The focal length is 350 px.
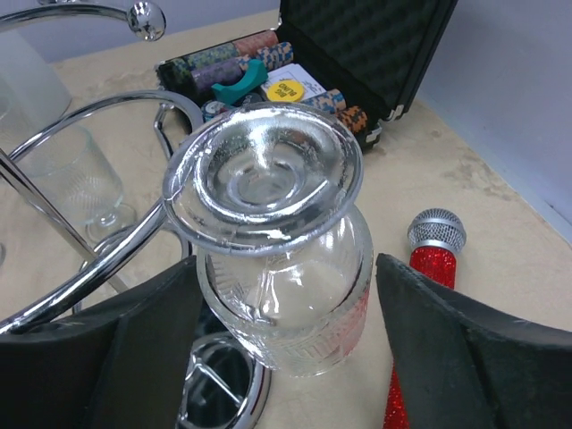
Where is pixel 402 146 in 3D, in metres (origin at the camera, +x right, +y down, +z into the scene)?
(0.137, -0.093, 0.440)

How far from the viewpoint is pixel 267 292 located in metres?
0.12

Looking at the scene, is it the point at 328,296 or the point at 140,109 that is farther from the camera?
the point at 140,109

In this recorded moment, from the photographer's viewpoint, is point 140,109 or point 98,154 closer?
point 98,154

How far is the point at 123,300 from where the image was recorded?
3.72 inches

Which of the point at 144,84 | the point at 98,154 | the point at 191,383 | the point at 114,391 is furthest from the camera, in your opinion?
the point at 144,84

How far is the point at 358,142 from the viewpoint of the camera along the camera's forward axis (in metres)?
0.41

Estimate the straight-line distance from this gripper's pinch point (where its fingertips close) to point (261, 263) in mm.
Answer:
38

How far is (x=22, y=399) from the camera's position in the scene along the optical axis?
54 mm

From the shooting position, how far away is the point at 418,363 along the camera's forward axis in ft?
0.32

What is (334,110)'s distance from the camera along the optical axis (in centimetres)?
43.2

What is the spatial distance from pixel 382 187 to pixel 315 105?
0.13 m

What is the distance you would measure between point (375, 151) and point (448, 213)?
147mm

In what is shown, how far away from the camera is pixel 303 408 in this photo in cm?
27.3

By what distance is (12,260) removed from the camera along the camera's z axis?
14.65 inches

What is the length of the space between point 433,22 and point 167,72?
1.190 ft

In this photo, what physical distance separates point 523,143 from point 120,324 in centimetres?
45.9

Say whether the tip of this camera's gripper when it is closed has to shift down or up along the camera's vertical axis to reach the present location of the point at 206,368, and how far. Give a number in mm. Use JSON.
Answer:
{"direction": "down", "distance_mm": 100}

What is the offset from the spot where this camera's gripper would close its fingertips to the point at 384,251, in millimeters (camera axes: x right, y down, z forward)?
(93, 14, 203)

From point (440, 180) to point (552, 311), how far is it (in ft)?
0.56

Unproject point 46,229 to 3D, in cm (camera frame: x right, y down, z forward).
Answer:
(-28.0, 1.1, 39.5)

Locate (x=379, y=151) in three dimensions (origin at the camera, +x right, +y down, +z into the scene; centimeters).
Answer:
(10.7, -8.5, 43.7)

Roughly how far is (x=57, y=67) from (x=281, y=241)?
717 mm

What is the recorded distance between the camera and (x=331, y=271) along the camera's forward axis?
0.12m

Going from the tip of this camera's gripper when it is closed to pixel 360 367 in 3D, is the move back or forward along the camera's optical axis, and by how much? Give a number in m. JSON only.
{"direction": "forward", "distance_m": 0.138}

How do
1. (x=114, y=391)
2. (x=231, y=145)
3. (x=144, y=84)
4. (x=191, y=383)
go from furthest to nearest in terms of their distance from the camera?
1. (x=144, y=84)
2. (x=191, y=383)
3. (x=231, y=145)
4. (x=114, y=391)

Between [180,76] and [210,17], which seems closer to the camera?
[180,76]
